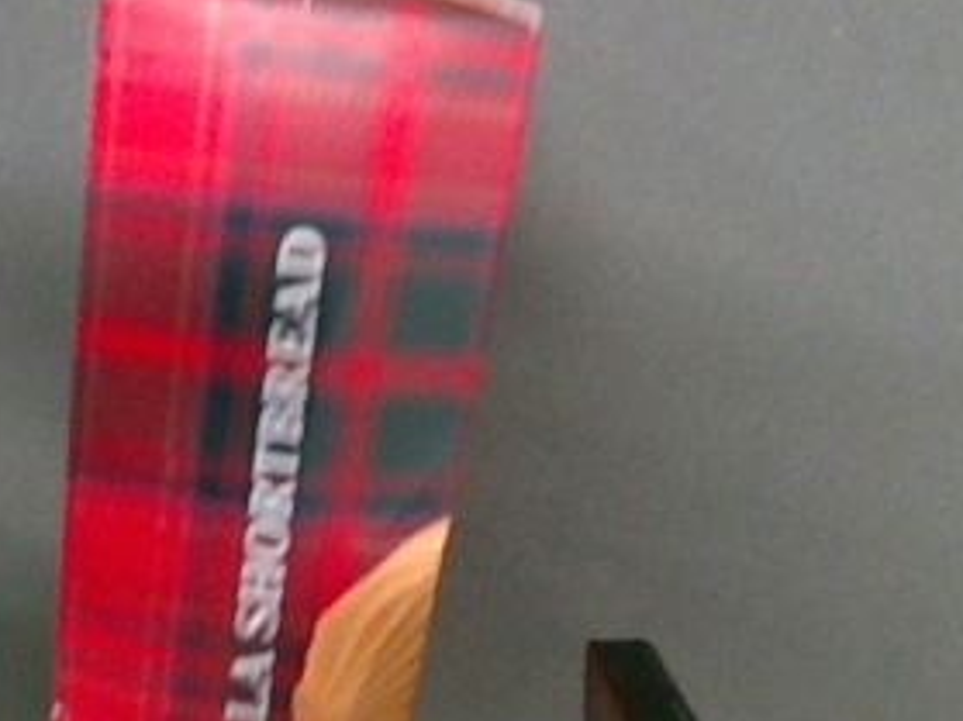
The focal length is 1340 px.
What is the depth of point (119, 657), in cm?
13.8
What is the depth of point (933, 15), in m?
0.220
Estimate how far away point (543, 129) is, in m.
0.223
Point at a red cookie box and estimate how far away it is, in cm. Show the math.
Location: (295, 498)
Opposite edges: (68, 480), (450, 510)
Apparent size = sqrt((450 - 68)^2 + (510 - 480)^2) = 383 px
Real size: about 3.9 cm
Distance = focal length * real size / apparent size = 1340 * 3.9 / 383 = 13.6 cm
